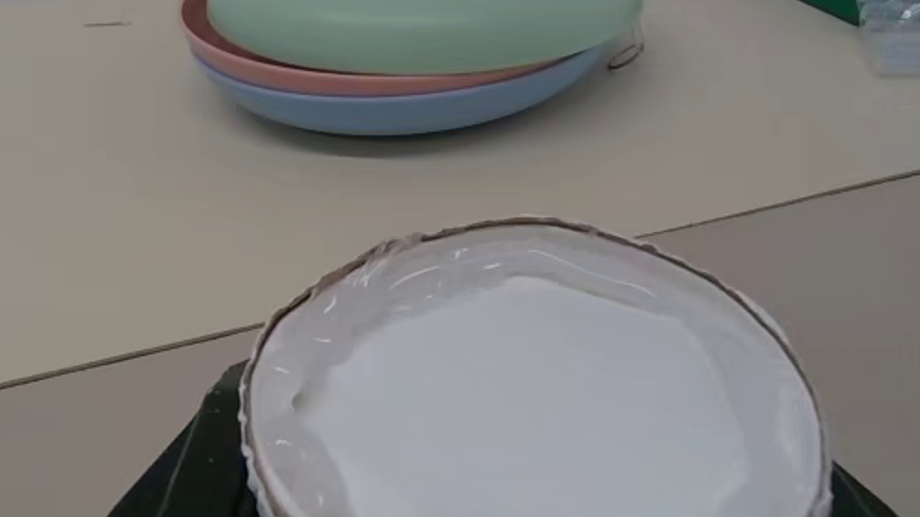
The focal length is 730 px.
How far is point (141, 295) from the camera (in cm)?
22.1
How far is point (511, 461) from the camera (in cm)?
6.3
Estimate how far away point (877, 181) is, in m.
0.25
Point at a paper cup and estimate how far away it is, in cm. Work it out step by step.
Pixel: (534, 452)
Edge pixels: (251, 485), (827, 485)
Size in the image = 827 - 251 = 576 px
Actual size ≈ 5.0 cm
Depth = focal length × actual size / size in the image = 730 × 5.0 / 576 = 6.3 cm
